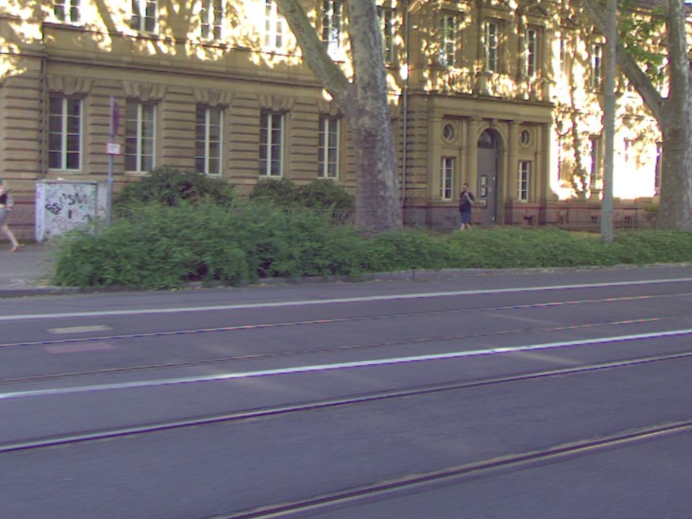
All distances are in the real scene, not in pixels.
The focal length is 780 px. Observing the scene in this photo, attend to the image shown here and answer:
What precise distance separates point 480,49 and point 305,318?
2568 cm

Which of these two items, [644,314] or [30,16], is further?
[30,16]

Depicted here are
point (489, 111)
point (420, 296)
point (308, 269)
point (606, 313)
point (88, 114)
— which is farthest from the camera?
point (489, 111)

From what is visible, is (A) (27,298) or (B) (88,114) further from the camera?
(B) (88,114)

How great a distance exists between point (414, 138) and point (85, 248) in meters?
20.2

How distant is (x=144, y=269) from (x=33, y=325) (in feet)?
14.4

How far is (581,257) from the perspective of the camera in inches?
744

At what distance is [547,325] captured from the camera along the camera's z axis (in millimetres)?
9614

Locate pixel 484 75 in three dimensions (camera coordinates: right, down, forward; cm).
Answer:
(548, -721, 3247)

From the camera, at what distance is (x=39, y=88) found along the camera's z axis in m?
21.5

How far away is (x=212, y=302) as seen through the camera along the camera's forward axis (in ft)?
33.3

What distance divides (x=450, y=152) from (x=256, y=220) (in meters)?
19.3

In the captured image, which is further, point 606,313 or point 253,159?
point 253,159

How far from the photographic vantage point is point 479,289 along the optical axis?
12.6 metres

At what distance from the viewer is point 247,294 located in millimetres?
11118

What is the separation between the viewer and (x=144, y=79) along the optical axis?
77.4ft

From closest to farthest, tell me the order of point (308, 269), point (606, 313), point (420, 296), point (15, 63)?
point (606, 313)
point (420, 296)
point (308, 269)
point (15, 63)

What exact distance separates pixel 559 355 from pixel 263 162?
20469mm

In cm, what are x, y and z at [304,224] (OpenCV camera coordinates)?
(-79, -62, 1446)

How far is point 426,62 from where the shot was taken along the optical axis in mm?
30366

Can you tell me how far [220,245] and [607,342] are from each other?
6.62 metres

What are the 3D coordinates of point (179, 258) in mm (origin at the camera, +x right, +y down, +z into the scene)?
(-2731, -1, 12575)

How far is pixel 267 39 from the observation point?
2688 centimetres
